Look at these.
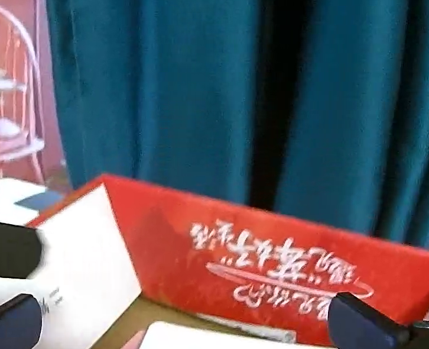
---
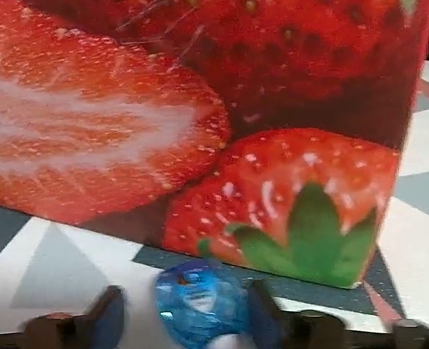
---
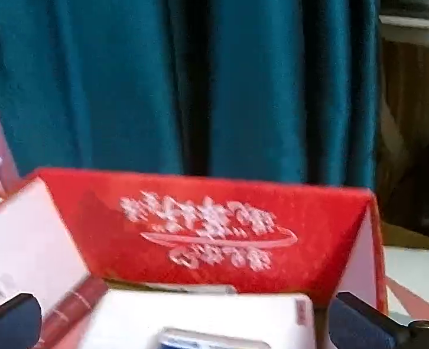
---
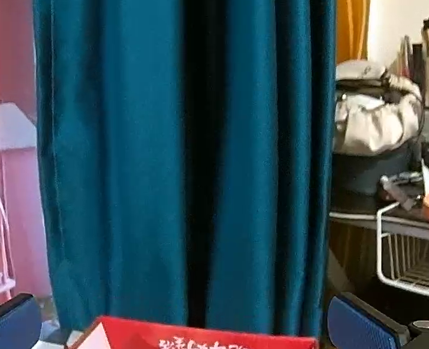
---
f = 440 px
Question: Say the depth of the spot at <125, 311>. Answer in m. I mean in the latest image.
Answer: Around 0.739 metres.

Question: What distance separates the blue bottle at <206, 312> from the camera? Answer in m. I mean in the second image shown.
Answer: Maybe 0.143 metres.

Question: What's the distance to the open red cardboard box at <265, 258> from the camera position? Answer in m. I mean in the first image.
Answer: Somewhere near 0.337 metres.

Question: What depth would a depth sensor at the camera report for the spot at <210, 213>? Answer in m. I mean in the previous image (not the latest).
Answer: Its depth is about 0.361 metres.

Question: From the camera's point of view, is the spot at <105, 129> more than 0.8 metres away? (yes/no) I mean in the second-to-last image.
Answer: no

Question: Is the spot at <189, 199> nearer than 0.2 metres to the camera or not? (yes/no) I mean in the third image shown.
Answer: no

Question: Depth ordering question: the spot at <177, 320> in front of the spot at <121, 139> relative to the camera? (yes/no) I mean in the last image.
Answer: no

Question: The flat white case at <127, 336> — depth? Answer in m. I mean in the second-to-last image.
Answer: Somewhere near 0.321 metres.

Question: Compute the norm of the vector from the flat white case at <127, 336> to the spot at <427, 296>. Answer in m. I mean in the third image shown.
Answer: Just about 0.287 metres.

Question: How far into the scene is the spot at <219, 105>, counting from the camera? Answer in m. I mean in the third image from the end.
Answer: Depth: 0.144 metres.

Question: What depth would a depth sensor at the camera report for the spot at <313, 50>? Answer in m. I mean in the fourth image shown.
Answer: It's 0.685 metres away.

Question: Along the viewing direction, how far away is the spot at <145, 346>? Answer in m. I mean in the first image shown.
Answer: The spot at <145, 346> sits about 0.314 metres away.

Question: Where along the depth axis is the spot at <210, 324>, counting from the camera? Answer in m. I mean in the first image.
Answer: 0.372 metres, roughly.

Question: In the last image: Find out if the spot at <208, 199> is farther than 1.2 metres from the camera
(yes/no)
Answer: no

